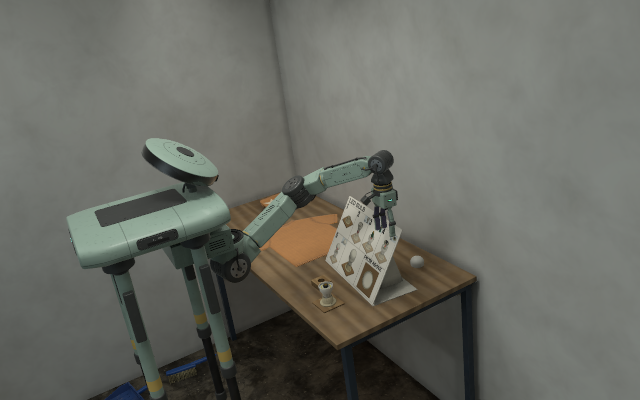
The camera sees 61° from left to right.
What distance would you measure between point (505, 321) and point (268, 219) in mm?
961

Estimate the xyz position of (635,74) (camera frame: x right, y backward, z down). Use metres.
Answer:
(0.779, -1.352, -0.310)

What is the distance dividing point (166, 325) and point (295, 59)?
1631mm

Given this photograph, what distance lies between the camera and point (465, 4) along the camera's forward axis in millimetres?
1750

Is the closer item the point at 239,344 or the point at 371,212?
the point at 371,212

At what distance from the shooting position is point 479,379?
7.524 feet

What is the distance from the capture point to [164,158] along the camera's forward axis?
64.71 inches

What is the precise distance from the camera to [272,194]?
3.210 m

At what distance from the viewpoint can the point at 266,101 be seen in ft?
9.961

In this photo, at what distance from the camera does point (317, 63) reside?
8.719ft

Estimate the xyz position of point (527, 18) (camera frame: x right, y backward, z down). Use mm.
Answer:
(595, -1569, -520)

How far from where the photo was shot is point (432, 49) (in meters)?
1.942

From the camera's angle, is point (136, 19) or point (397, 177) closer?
point (397, 177)

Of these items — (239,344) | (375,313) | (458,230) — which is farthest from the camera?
(239,344)

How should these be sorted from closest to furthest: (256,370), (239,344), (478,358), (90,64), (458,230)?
(458,230), (478,358), (90,64), (256,370), (239,344)

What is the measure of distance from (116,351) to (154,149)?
1733 mm

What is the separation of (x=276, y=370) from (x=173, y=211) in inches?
62.84

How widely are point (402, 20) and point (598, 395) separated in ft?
4.757

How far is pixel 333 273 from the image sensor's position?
2253 mm

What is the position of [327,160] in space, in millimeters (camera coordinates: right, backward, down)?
(39, -2868, -207)

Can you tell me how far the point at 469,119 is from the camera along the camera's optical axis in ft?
6.195

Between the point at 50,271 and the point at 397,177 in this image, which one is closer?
the point at 397,177

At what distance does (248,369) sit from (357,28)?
188.1 centimetres
